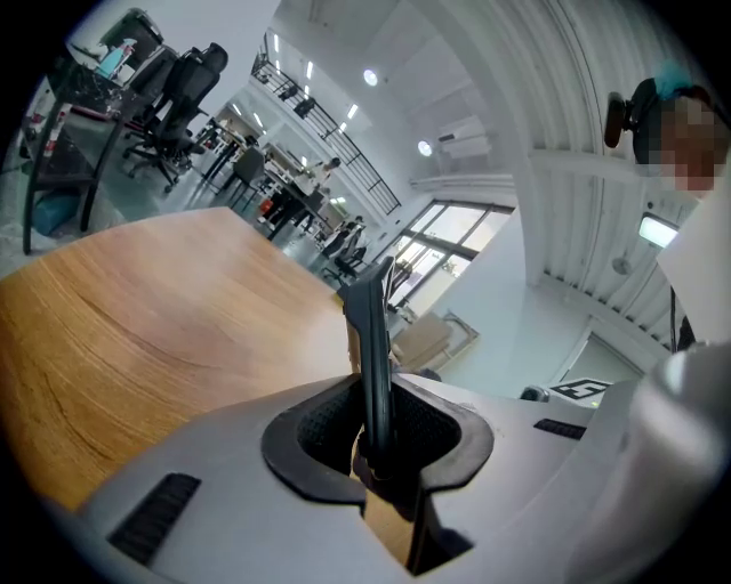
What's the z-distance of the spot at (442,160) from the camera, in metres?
4.851 m
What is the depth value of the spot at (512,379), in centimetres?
177.6 cm
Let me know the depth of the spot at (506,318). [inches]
89.1 in
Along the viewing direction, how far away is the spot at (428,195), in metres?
6.058 m
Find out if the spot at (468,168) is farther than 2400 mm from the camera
Yes
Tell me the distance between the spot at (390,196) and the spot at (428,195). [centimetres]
151.8 cm
